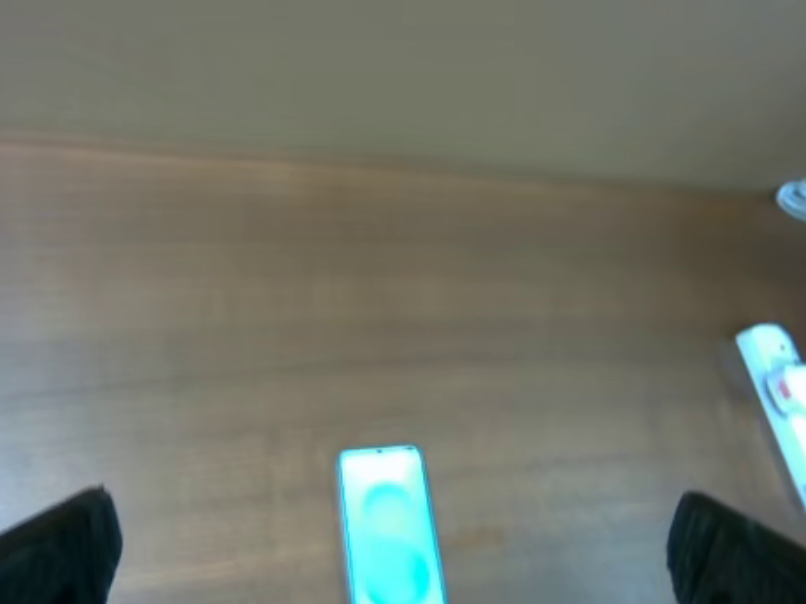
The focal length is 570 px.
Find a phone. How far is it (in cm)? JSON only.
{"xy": [395, 578], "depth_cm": 42.2}
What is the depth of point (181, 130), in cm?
51.8
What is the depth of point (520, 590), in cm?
44.8
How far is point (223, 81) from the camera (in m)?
0.479
